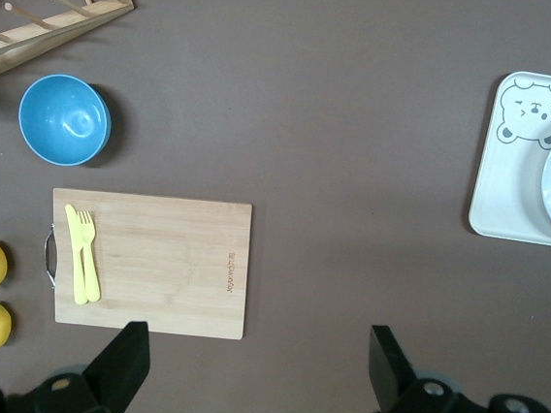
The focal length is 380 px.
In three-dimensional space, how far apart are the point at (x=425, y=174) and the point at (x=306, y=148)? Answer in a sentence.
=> A straight line from the point at (x=425, y=174) to the point at (x=306, y=148) would be 20.2cm long.
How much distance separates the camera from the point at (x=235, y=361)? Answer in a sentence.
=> The distance from the camera to the point at (x=235, y=361) is 67.5cm.
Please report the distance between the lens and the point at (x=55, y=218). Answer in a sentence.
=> The depth of the point at (x=55, y=218) is 63.6cm.
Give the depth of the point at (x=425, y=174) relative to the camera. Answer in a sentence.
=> The camera is separated from the point at (x=425, y=174) by 61.5cm.
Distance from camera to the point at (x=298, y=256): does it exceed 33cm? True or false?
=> true
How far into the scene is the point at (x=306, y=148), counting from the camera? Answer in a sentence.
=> In this image, the depth of the point at (x=306, y=148) is roughly 61.4cm.
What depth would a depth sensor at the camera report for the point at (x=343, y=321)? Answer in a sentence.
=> The z-distance from the camera to the point at (x=343, y=321) is 65.7cm.
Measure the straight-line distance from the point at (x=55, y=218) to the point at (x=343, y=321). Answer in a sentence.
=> Measured point to point, the point at (x=55, y=218) and the point at (x=343, y=321) are 52.3cm apart.
